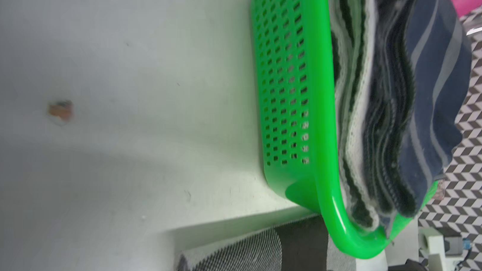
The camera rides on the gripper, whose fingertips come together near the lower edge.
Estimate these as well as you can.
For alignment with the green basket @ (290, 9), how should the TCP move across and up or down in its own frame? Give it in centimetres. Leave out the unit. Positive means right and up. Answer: (1.5, 11.0)
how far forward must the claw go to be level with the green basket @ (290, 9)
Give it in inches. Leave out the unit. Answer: 4.1
